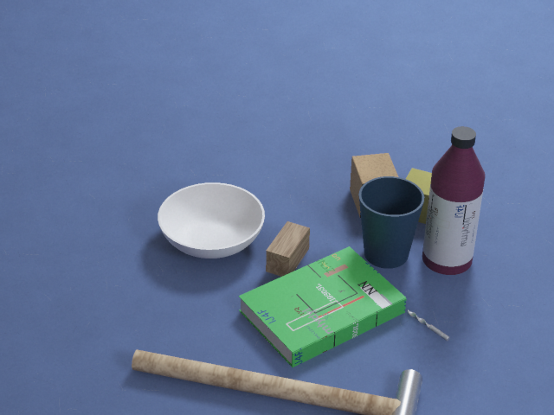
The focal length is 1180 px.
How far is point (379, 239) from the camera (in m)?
1.532
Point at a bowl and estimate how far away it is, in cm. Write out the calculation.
Position in the image: (211, 220)
Opposite edges: (158, 220), (263, 220)
Apparent size = 263 − 158 = 105 px
Physical size ≈ 14.1 cm
Depth = focal length × physical size ÷ apparent size = 1180 × 14.1 ÷ 105 = 158.5 cm
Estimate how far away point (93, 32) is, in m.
2.043
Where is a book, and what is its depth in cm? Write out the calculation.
Position in the image: (321, 305)
Opposite edges: (260, 334), (381, 275)
Apparent size = √((381 − 260)² + (334 − 275)²) = 135 px
Physical size ≈ 17.7 cm
Depth = focal length × physical size ÷ apparent size = 1180 × 17.7 ÷ 135 = 154.7 cm
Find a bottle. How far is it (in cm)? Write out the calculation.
Position in the image: (454, 206)
Opposite edges: (429, 196), (480, 204)
Apparent size = √((480 − 429)² + (204 − 196)²) = 52 px
Physical size ≈ 6.6 cm
Depth = focal length × physical size ÷ apparent size = 1180 × 6.6 ÷ 52 = 149.8 cm
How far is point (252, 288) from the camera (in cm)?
153.4
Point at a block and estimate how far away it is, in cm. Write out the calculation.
Position in the image: (287, 249)
Opposite edges: (272, 273), (303, 226)
Apparent size = √((303 − 272)² + (273 − 226)²) = 56 px
Physical size ≈ 7.7 cm
Depth = focal length × physical size ÷ apparent size = 1180 × 7.7 ÷ 56 = 162.2 cm
